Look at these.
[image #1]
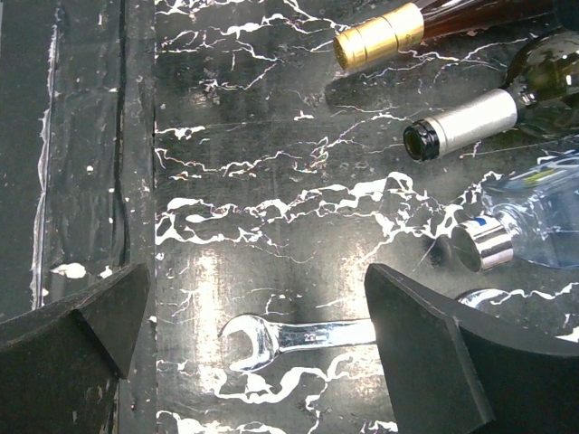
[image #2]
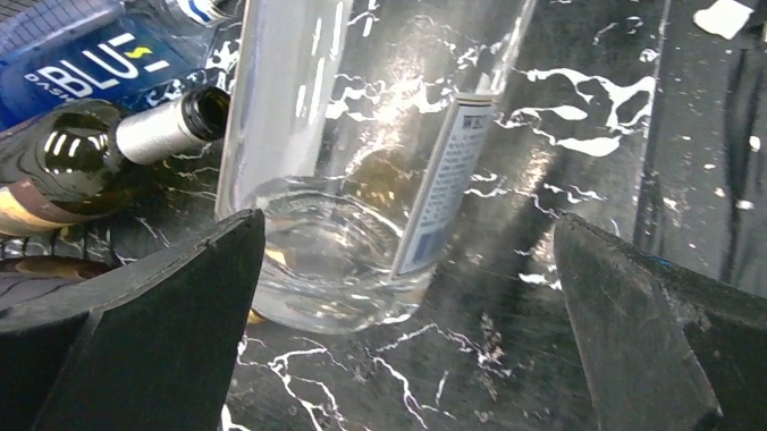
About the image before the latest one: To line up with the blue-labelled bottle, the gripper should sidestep right.
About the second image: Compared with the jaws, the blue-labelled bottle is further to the left in the image.
